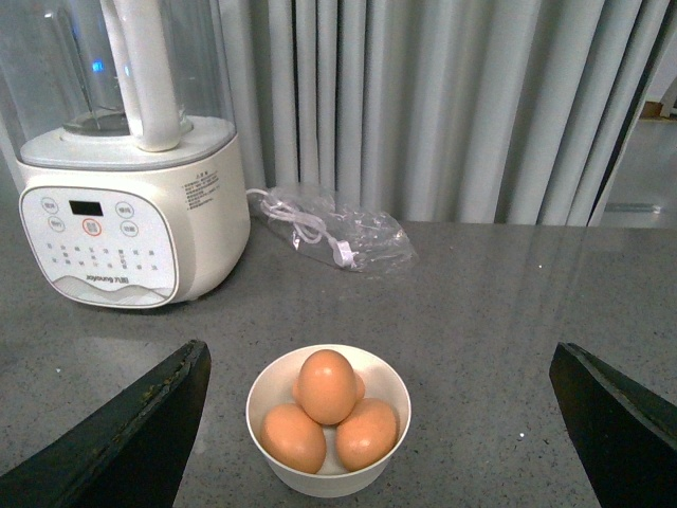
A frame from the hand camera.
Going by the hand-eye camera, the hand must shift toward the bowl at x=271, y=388 down.
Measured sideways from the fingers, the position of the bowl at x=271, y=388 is 6.1 cm left.
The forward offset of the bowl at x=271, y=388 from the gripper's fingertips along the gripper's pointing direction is 15.7 cm.
